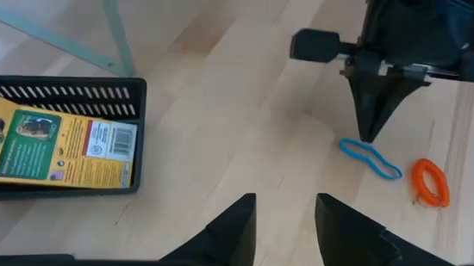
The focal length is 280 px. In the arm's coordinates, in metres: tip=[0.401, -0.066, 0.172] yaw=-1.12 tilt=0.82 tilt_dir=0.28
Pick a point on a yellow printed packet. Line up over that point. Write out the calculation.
Yellow printed packet: at (48, 147)
Going straight down, the gripper lands at: (237, 257)
Gap right in the picture ≈ -0.172 m
Gap up in the picture ≈ 0.082 m
Picture right, in the arm's axes = (cos(yaw), sin(yaw)) = (cos(-1.12), sin(-1.12)) = (0.436, -0.900)
Picture up, in the arm's axes = (-sin(yaw), cos(yaw)) = (0.900, 0.436)
Move = gap right × picture right + gap up × picture up = -0.172 × (0.436, -0.900) + 0.082 × (0.900, 0.436) = (-0.001, 0.191) m
Goal = tip + move = (0.401, -0.066) + (-0.001, 0.191) = (0.400, 0.125) m
Distance to move = √((-0.001)² + 0.191²) = 0.191 m
Lined up before the move (within 0.02 m)? 0.191 ≥ 0.02, so no
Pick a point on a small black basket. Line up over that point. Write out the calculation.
Small black basket: at (108, 98)
Going straight down, the gripper lands at: (237, 257)
Gap right in the picture ≈ -0.136 m
Gap up in the picture ≈ 0.140 m
Picture right, in the arm's axes = (cos(yaw), sin(yaw)) = (cos(-1.12), sin(-1.12)) = (0.436, -0.900)
Picture up, in the arm's axes = (-sin(yaw), cos(yaw)) = (0.900, 0.436)
Move = gap right × picture right + gap up × picture up = -0.136 × (0.436, -0.900) + 0.140 × (0.900, 0.436) = (0.067, 0.183) m
Goal = tip + move = (0.401, -0.066) + (0.067, 0.183) = (0.468, 0.117) m
Distance to move = √(0.067² + 0.183²) = 0.195 m
Lined up before the move (within 0.02 m)? 0.195 ≥ 0.02, so no
